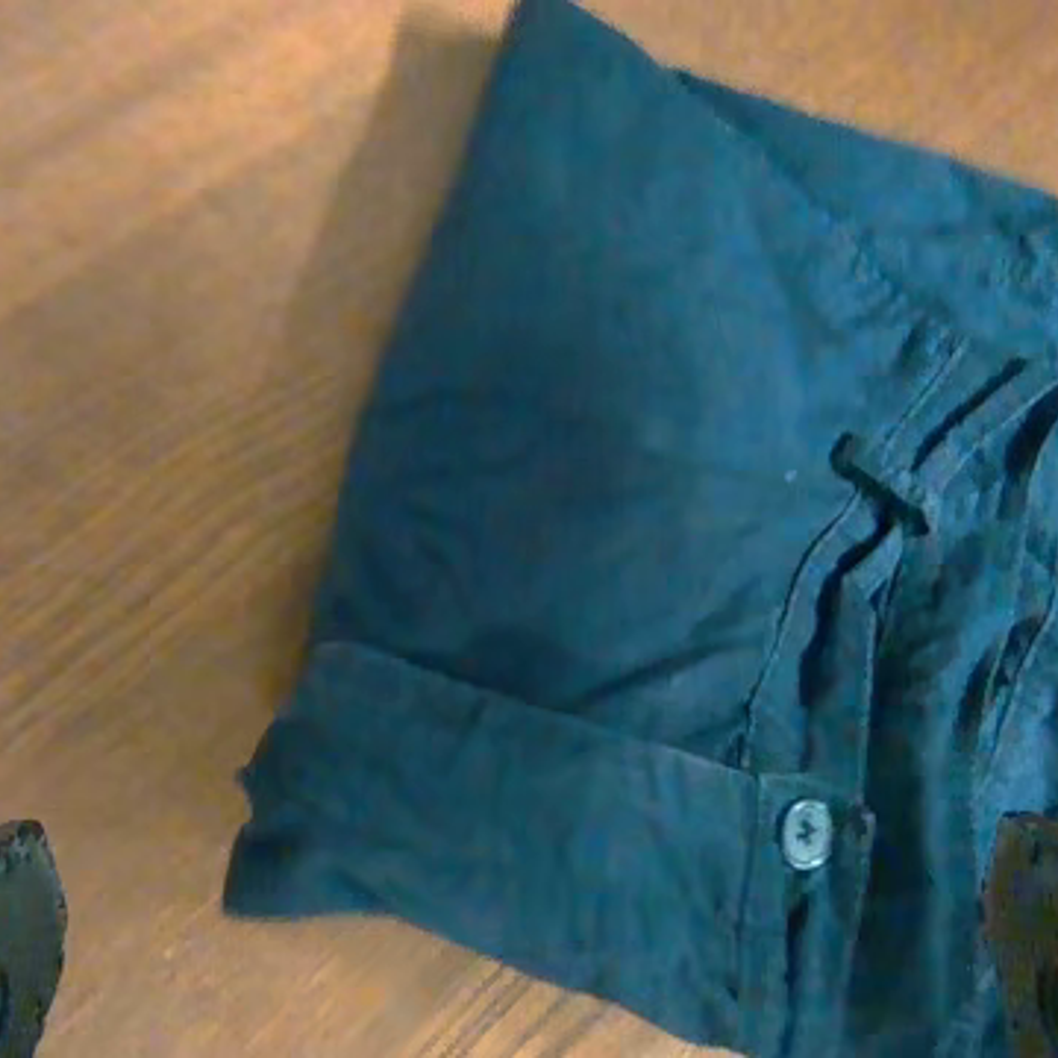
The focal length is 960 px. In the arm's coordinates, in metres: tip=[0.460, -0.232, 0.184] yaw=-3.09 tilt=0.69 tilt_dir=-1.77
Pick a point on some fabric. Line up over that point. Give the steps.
Fabric: pixel (706, 601)
Spot straight below the gripper: (401, 786)
Error right in the image ≈ 0.087 m
Error up in the image ≈ 0.052 m
Image right, in the arm's axes = (cos(yaw), sin(yaw)) = (cos(-3.09), sin(-3.09)) = (-0.999, -0.052)
Image up, in the arm's axes = (-sin(yaw), cos(yaw)) = (0.052, -0.999)
Move = error right × image right + error up × image up = 0.087 × (-0.999, -0.052) + 0.052 × (0.052, -0.999) = (-0.084, -0.056) m
Target = tip + move = (0.460, -0.232) + (-0.084, -0.056) = (0.376, -0.288) m
Length of the move = √((-0.084)² + (-0.056)²) = 0.101 m
Already lined up (within 0.02 m)? 0.101 ≥ 0.02, so no
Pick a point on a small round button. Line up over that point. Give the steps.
Small round button: pixel (809, 818)
Spot straight below the gripper: (401, 786)
Error right in the image ≈ 0.103 m
Error up in the image ≈ -0.007 m
Image right, in the arm's axes = (cos(yaw), sin(yaw)) = (cos(-3.09), sin(-3.09)) = (-0.999, -0.052)
Image up, in the arm's axes = (-sin(yaw), cos(yaw)) = (0.052, -0.999)
Move = error right × image right + error up × image up = 0.103 × (-0.999, -0.052) + (-0.007) × (0.052, -0.999) = (-0.103, 0.002) m
Target = tip + move = (0.460, -0.232) + (-0.103, 0.002) = (0.357, -0.230) m
Length of the move = √((-0.103)² + 0.002²) = 0.103 m
Already lined up (within 0.02 m)? 0.103 ≥ 0.02, so no
